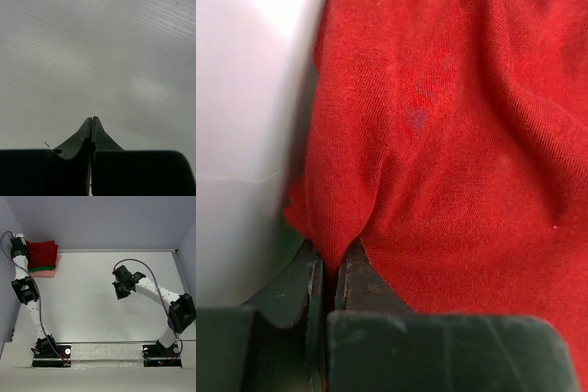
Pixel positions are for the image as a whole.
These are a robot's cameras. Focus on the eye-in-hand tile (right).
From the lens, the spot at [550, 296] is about 16.2 cm away.
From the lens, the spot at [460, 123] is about 17.1 cm away.
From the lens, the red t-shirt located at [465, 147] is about 16.9 cm away.
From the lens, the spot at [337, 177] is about 11.6 cm away.
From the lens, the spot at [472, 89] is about 17.6 cm away.
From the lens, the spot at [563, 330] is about 16.0 cm away.
